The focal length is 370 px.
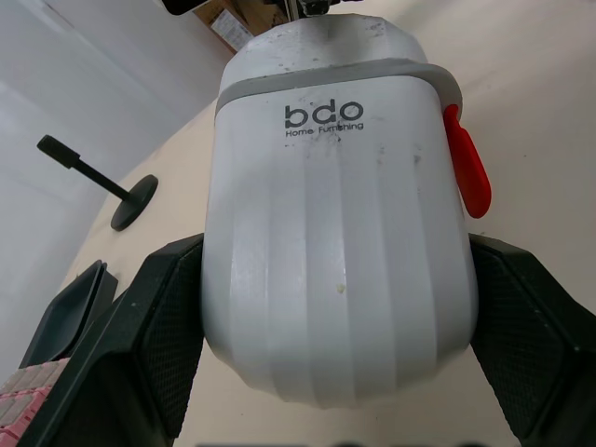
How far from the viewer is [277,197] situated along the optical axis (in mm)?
79

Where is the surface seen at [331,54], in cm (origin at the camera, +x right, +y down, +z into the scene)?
(0.8, -4.5, 9.8)

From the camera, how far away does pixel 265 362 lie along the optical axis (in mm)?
69

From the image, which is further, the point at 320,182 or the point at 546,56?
the point at 546,56

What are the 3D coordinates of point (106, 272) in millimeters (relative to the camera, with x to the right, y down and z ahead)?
(-211, 54, 397)

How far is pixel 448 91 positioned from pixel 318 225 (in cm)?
5.6

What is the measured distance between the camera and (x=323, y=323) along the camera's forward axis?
0.221 ft

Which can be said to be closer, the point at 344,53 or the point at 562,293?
the point at 562,293

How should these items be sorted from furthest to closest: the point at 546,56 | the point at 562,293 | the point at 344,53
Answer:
1. the point at 546,56
2. the point at 344,53
3. the point at 562,293

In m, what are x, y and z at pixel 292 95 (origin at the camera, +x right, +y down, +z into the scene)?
(-0.002, -0.032, 0.093)

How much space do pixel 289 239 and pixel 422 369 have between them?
0.035m

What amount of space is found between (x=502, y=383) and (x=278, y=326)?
4.7cm

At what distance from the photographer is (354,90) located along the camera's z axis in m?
0.090

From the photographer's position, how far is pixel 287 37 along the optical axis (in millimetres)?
107

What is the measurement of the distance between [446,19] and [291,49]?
0.224m

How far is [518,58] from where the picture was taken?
7.71 inches

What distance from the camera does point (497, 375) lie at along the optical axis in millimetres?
75

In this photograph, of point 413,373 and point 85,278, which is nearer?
point 413,373

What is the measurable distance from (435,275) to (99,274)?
1.324 feet

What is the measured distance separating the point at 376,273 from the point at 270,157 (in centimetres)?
3.6

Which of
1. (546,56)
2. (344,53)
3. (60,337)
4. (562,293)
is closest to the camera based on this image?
(562,293)

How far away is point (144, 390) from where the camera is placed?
62 millimetres

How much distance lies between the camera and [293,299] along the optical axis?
69 millimetres
